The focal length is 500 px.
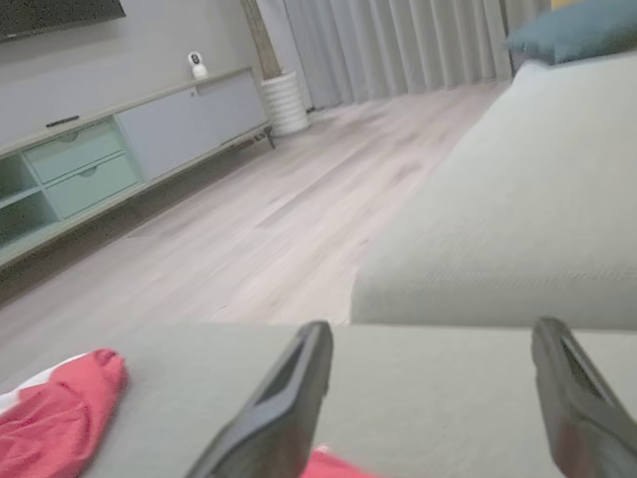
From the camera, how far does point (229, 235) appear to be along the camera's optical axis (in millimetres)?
2033

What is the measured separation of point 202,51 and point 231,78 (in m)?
0.452

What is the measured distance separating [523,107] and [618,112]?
0.231m

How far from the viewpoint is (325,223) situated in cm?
183.2

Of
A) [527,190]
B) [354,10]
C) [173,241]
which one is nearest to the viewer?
[527,190]

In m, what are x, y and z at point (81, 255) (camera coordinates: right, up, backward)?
(-1.001, -0.083, -2.399)

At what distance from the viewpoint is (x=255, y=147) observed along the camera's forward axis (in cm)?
356.0

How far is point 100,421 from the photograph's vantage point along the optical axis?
409mm

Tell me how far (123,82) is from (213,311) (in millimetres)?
1910

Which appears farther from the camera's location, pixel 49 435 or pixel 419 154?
pixel 419 154

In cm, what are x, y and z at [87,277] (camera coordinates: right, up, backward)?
(-85.4, -15.7, -208.6)

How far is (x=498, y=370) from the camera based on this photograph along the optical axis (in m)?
0.322

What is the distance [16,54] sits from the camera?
2.522 m

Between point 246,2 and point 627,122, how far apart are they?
10.348 feet

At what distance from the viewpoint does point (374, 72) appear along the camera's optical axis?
12.824 ft

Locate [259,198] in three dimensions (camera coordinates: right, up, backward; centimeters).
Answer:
(-25.0, 17.2, -236.5)

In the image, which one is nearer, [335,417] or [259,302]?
[335,417]

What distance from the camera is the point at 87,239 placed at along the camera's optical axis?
2594 mm

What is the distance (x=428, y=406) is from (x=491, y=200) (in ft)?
1.256

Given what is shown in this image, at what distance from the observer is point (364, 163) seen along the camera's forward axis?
2.412 meters

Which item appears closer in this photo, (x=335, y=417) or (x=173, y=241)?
(x=335, y=417)

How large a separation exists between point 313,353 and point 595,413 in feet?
0.179

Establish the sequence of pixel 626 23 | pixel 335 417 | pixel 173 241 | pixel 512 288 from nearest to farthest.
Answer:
pixel 335 417 → pixel 512 288 → pixel 626 23 → pixel 173 241
